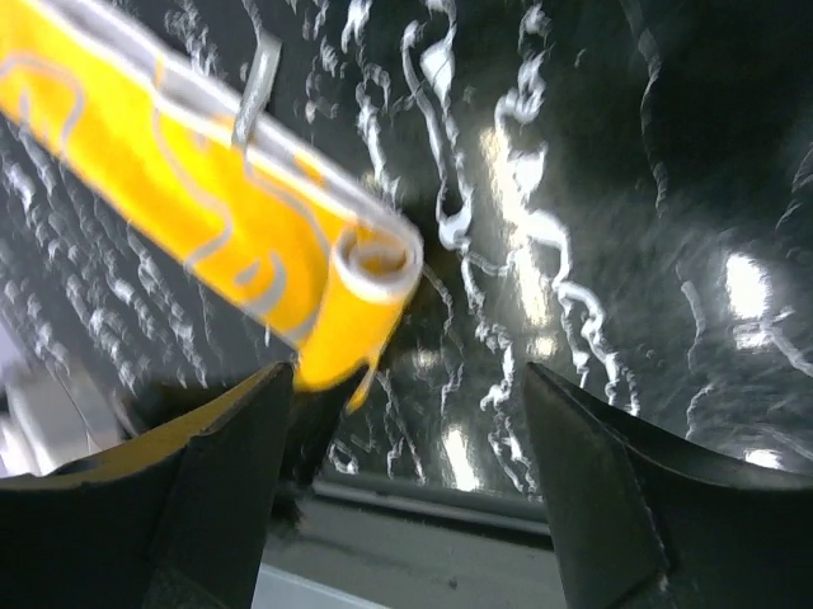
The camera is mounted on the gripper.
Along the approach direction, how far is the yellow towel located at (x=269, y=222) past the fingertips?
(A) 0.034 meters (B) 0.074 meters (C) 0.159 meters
C

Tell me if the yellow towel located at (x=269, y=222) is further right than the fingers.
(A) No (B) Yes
A

